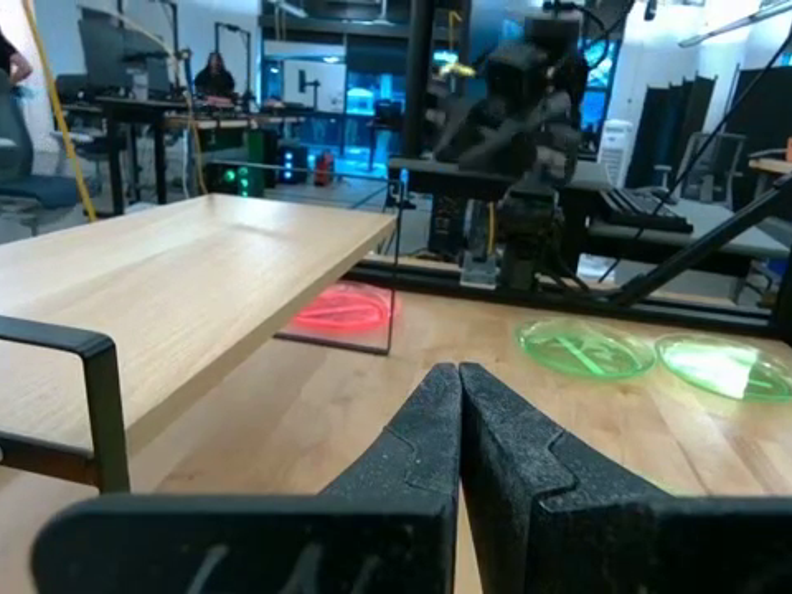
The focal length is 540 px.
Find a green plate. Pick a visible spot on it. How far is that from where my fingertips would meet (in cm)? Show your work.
Where the fingertips would meet: pixel (459, 396), depth ≈ 11.0 cm
Green plate: pixel (583, 348), depth ≈ 62.0 cm
Forward = object depth − fingertip depth = 62.0 − 11.0 = 51.0 cm
Right of the fingertips ≈ 19.1 cm
Down from the fingertips ≈ 3.5 cm
Total distance = √(forward² + right² + down²) = √(51.0² + 19.1² + 3.5²) = 54.6 cm
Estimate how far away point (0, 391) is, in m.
0.180
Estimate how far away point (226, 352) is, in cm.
22.1
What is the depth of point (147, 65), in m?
3.737
